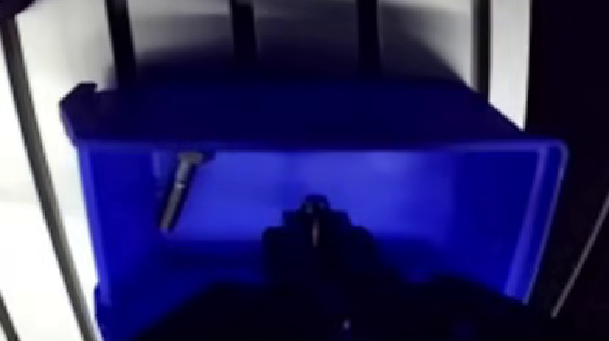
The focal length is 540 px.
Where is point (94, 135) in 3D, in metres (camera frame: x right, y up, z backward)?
(-0.062, 0.011, -0.151)

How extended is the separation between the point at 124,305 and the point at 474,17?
0.198 m

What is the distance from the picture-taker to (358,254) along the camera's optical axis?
0.150 meters

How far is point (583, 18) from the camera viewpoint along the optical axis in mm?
1143

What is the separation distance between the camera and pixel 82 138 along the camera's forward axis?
0.149 meters

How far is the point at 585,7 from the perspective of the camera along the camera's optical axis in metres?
1.131

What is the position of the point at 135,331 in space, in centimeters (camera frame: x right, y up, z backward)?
(-6.9, -6.7, -20.9)

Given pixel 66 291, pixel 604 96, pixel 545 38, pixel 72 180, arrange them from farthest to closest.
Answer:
pixel 604 96, pixel 545 38, pixel 66 291, pixel 72 180

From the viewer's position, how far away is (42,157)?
0.750 ft

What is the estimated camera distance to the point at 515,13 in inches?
8.46

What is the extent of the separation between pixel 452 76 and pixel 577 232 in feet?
4.668

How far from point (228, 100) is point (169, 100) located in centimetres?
2.1

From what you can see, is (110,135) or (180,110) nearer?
(110,135)

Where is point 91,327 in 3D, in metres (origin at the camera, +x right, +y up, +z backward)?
(-0.115, -0.087, -0.270)

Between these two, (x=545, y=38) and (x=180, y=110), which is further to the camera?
(x=545, y=38)

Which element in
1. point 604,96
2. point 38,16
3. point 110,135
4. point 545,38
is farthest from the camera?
point 604,96

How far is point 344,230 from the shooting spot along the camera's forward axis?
163mm

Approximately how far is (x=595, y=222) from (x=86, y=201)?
154.6cm

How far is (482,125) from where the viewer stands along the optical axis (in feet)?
0.563

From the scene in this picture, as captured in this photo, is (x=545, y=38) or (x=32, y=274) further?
(x=545, y=38)

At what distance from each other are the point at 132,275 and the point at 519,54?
197 millimetres

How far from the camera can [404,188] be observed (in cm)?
24.4

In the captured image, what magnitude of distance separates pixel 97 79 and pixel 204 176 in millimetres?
62
